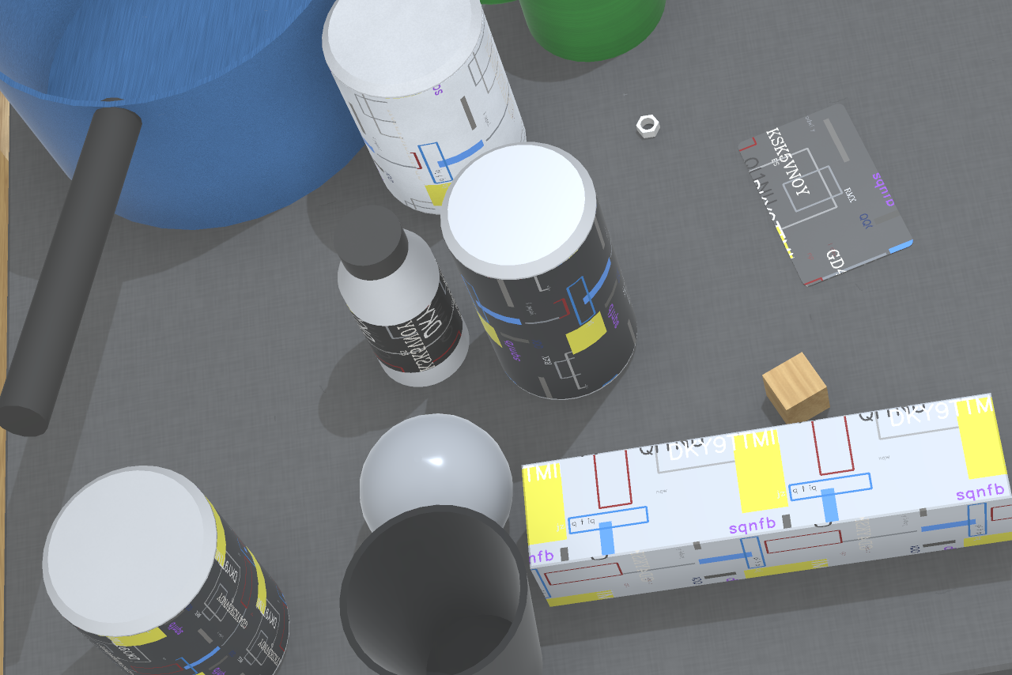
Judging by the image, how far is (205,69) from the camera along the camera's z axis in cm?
110.6

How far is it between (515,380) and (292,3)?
262 mm

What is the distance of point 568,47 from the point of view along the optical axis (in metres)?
1.057

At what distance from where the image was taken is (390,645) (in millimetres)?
892

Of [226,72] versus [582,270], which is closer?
[582,270]

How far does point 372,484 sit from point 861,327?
0.762 feet

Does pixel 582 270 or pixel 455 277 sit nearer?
pixel 582 270

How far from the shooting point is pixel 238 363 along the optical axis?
40.34 inches

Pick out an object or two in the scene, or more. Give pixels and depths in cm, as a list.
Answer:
- bottle [399,298]: 93.2 cm
- card [825,195]: 100.1 cm

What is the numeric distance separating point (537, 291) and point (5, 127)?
1563 millimetres

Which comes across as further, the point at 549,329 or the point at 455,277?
the point at 455,277

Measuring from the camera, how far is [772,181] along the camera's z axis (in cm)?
101.1

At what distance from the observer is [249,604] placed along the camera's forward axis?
0.900 metres

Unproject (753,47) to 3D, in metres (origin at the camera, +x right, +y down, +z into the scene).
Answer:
(0.121, -0.141, 1.048)

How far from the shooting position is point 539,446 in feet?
3.189

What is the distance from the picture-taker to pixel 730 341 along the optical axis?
0.977 metres

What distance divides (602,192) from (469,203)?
0.485ft

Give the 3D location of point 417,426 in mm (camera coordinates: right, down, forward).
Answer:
(-38, 38, 919)
